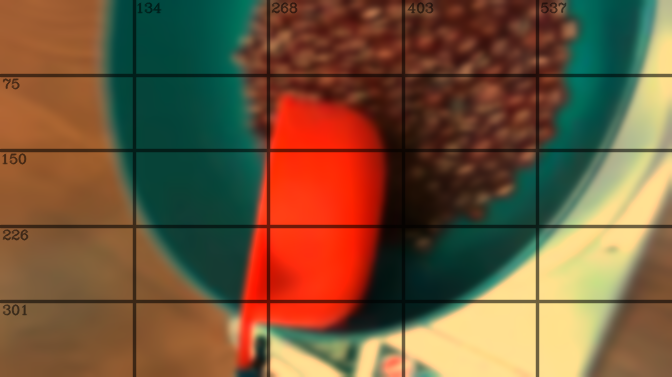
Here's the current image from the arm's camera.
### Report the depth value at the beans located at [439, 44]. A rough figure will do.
191 millimeters.

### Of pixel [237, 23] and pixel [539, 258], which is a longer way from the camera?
Pixel [237, 23].

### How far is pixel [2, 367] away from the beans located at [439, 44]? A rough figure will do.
452 millimeters.

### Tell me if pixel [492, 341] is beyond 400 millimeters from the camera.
No.

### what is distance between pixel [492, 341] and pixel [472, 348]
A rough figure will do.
9 millimeters.

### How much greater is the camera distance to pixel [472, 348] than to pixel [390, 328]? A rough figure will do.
70 millimeters.

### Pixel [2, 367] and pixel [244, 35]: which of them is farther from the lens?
Pixel [2, 367].

